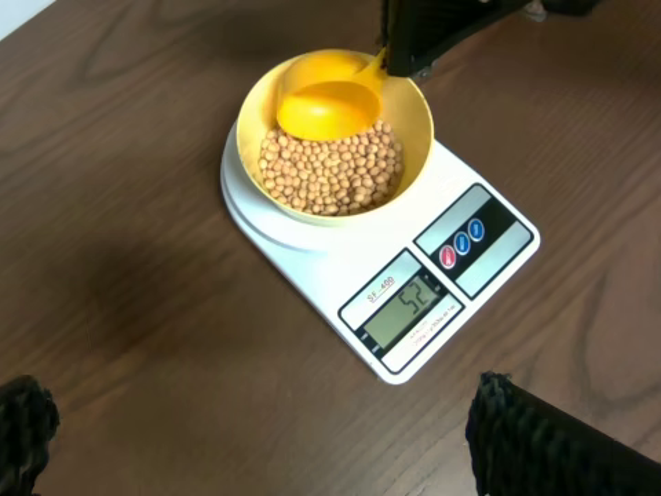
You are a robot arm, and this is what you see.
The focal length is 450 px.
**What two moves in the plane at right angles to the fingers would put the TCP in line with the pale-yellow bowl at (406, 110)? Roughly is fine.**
right: 92 millimeters, then up: 25 millimeters

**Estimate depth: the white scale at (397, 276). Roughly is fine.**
302 millimeters

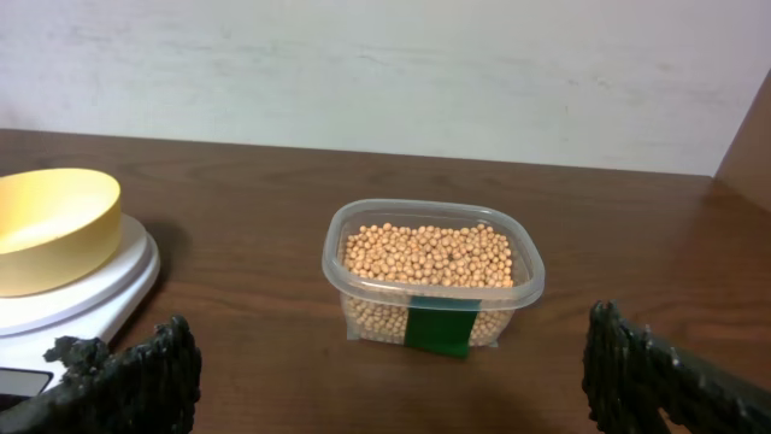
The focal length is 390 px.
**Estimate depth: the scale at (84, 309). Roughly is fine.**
273 millimeters

